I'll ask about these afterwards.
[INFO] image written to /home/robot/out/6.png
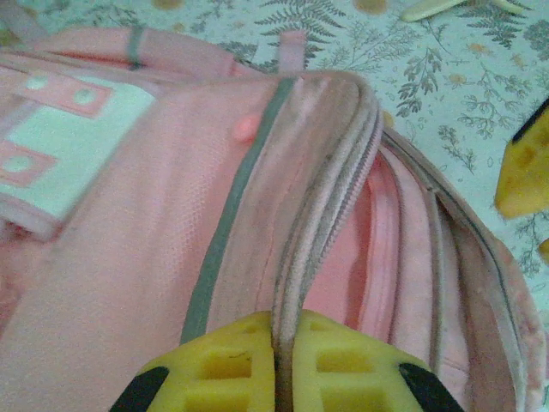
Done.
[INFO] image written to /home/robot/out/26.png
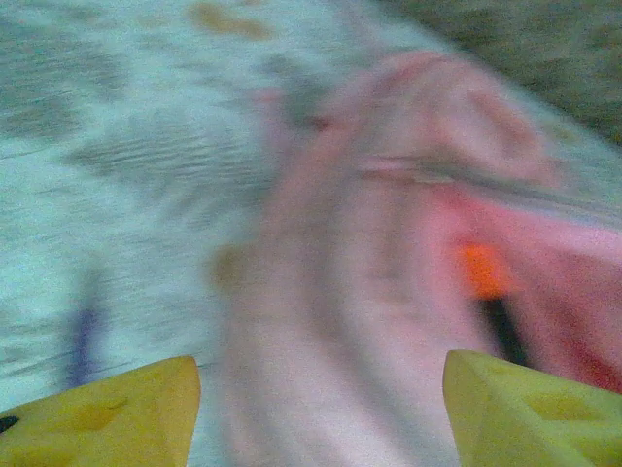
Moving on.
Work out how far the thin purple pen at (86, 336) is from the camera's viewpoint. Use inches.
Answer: From the viewpoint of this photo, the thin purple pen at (86, 336) is 8.9 inches away.
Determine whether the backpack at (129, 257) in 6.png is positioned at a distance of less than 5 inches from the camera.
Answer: No.
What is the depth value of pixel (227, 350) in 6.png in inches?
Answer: By my estimate, pixel (227, 350) in 6.png is 2.8 inches from the camera.
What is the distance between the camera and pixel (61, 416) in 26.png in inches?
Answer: Measured from the camera, pixel (61, 416) in 26.png is 2.6 inches away.
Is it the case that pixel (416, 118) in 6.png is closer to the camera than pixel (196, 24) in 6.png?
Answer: Yes.
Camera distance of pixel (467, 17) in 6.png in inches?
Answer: The range from the camera to pixel (467, 17) in 6.png is 15.1 inches.
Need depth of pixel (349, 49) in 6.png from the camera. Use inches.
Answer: The distance from the camera to pixel (349, 49) in 6.png comes out to 14.1 inches.
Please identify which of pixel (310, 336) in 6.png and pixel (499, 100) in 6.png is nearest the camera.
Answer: When pixel (310, 336) in 6.png and pixel (499, 100) in 6.png are compared by distance to the camera, the closer is pixel (310, 336) in 6.png.
